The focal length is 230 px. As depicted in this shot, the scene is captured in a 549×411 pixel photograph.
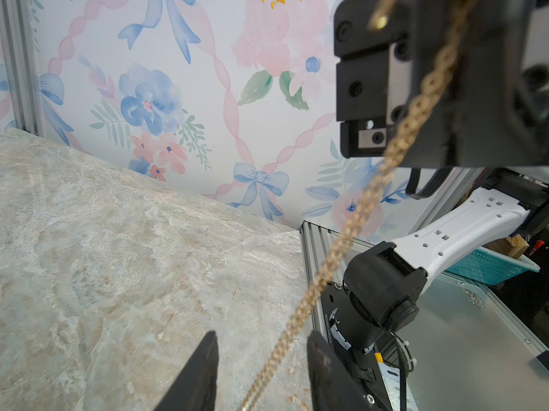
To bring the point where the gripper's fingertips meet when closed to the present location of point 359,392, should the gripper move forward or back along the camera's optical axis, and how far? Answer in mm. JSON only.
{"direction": "back", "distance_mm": 30}

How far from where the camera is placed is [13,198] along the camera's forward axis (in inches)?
13.36

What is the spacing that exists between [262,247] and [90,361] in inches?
11.94

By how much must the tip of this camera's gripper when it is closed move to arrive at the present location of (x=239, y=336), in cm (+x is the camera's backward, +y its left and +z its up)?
(-20.5, 4.3, -11.0)

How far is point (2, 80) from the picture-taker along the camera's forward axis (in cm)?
46.3

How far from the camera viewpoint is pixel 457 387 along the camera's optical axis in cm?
36.4

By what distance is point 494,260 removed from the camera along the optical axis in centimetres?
65.2

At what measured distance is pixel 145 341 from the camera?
253 millimetres

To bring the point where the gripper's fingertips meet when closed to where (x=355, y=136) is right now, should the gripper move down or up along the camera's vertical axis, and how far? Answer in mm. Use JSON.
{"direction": "up", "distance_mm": 88}

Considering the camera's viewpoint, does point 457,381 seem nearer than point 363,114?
No

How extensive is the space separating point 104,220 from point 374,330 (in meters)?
0.443

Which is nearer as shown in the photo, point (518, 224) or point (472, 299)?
point (518, 224)

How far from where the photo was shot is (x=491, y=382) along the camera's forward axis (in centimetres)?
39.9

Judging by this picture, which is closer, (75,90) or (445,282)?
(75,90)

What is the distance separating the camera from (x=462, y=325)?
1.636 ft

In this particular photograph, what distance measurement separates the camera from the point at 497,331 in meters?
0.528

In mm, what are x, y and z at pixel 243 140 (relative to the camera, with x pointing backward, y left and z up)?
(-537, 74, 142)

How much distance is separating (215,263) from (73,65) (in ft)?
1.695

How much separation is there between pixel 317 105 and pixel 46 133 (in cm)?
66.2

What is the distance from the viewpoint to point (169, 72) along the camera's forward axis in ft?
1.580

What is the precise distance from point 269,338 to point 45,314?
10.24 inches

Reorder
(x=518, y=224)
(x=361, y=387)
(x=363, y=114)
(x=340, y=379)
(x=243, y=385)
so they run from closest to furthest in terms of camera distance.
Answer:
(x=340, y=379) → (x=363, y=114) → (x=243, y=385) → (x=361, y=387) → (x=518, y=224)

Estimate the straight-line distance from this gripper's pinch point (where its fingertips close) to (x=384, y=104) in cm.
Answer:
11.2

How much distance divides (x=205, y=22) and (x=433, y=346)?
27.50 inches

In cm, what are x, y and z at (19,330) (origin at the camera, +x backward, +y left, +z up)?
(-21.7, 25.7, -11.8)

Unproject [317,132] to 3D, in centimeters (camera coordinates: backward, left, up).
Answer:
(-52.5, -9.4, 15.4)

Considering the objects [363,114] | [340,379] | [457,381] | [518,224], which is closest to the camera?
[340,379]
